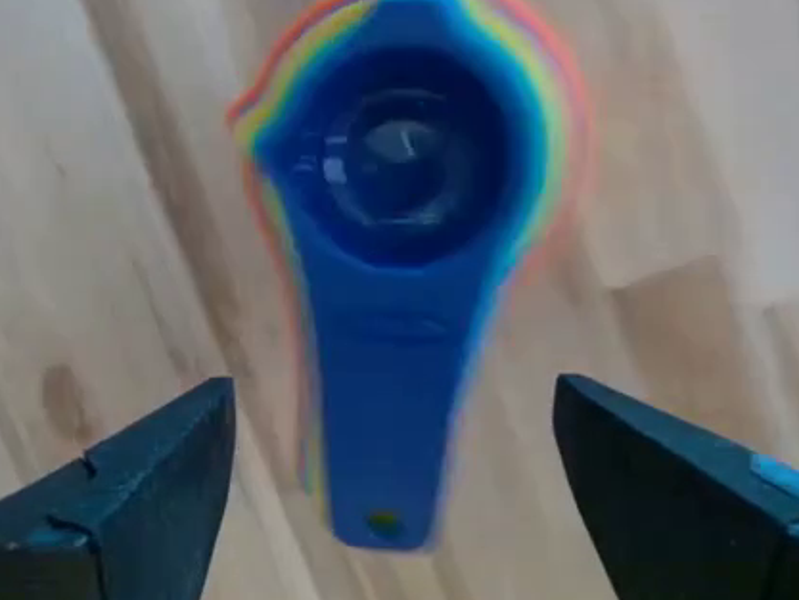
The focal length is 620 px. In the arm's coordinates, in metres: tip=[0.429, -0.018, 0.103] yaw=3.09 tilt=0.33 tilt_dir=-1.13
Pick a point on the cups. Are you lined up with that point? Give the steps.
Cups: at (401, 160)
Going straight down, the gripper lands at: (413, 363)
Offset right in the picture ≈ -0.003 m
Offset up in the picture ≈ 0.047 m
Picture right, in the arm's axes = (cos(yaw), sin(yaw)) = (cos(3.09), sin(3.09)) = (-0.999, 0.052)
Picture up, in the arm's axes = (-sin(yaw), cos(yaw)) = (-0.052, -0.999)
Move = offset right * picture right + offset up * picture up = -0.003 * (-0.999, 0.052) + 0.047 * (-0.052, -0.999) = (0.001, -0.047) m
Target = tip + move = (0.429, -0.018) + (0.001, -0.047) = (0.430, -0.065) m
Distance to move = sqrt(0.001^2 + (-0.047)^2) = 0.047 m
Lined up (within 0.02 m)? 0.047 >= 0.02, so no
